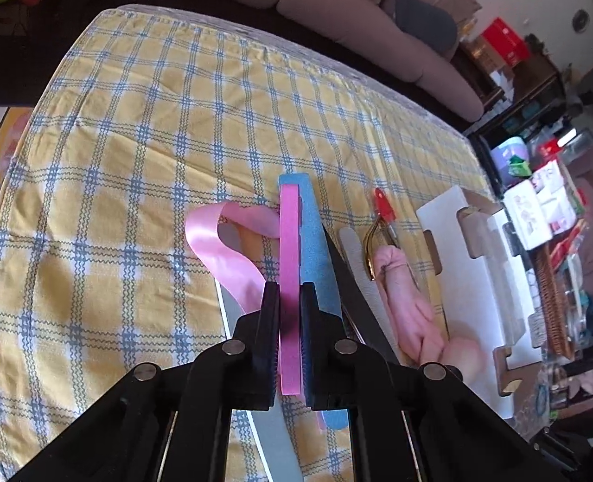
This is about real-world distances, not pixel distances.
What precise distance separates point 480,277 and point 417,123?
0.32 metres

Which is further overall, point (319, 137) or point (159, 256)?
point (319, 137)

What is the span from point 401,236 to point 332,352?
21.8cm

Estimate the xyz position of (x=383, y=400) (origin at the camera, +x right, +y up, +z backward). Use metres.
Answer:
(0.022, -0.040, -0.061)

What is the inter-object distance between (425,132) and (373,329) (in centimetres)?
39.3

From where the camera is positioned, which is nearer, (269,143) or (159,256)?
(159,256)

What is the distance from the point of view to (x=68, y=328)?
10.4 centimetres

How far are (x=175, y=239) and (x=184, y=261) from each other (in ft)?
0.05

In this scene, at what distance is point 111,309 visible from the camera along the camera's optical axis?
0.408 ft

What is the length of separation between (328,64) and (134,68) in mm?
286

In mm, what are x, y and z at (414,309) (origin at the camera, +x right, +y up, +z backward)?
(91, -54, -205)

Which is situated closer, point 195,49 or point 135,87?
point 135,87

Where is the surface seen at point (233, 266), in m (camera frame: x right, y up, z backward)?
(-0.035, -0.014, -0.156)

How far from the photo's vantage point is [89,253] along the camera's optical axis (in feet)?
0.41

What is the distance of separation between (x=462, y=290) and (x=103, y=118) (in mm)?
346

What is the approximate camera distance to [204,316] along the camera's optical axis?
152mm

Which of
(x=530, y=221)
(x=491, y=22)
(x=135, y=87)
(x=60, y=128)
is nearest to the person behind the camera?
(x=60, y=128)

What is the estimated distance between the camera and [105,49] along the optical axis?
0.563 feet

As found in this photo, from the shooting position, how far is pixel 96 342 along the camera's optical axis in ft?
0.37

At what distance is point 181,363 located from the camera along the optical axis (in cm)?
13.5

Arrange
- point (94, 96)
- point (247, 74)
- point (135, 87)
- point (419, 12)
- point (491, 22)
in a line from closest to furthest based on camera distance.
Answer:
1. point (94, 96)
2. point (135, 87)
3. point (247, 74)
4. point (419, 12)
5. point (491, 22)

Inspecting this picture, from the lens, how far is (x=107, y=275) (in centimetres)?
12.8

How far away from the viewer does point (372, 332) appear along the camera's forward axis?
7.38 inches
